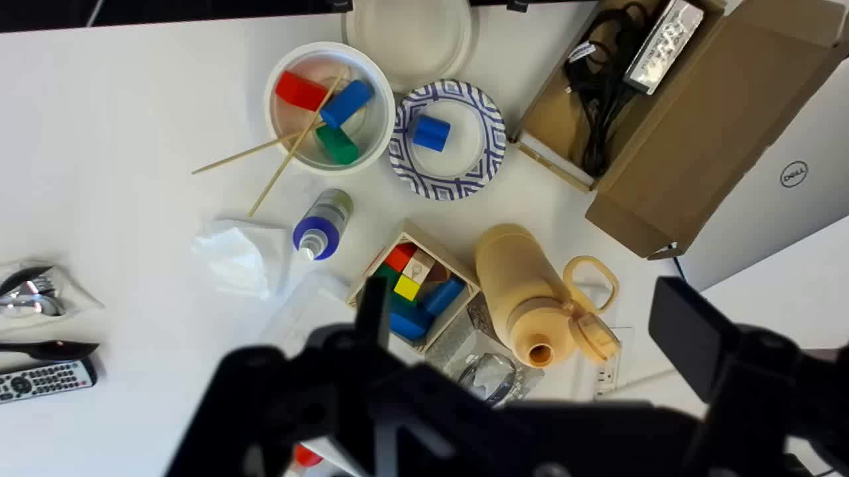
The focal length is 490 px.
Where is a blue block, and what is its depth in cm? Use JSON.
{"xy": [434, 303], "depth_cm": 69.4}
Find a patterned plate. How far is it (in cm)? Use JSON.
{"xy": [449, 100], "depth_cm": 61.6}
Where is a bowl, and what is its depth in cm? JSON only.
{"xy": [316, 60], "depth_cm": 57.0}
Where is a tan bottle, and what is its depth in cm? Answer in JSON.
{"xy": [546, 322], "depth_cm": 51.3}
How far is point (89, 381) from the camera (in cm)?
72.4
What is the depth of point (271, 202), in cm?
65.9
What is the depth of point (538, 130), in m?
0.63
